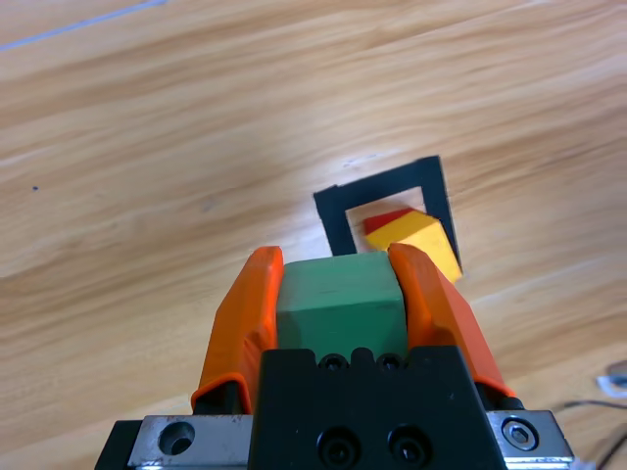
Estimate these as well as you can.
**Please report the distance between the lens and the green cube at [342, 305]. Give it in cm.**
approx. 11.4 cm

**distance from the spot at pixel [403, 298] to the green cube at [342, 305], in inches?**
approx. 0.7 in

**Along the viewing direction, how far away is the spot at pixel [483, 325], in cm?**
approx. 33.9 cm

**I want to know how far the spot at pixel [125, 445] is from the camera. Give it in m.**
approx. 0.076 m

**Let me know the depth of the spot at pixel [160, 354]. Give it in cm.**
approx. 31.3 cm

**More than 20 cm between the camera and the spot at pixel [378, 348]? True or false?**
false

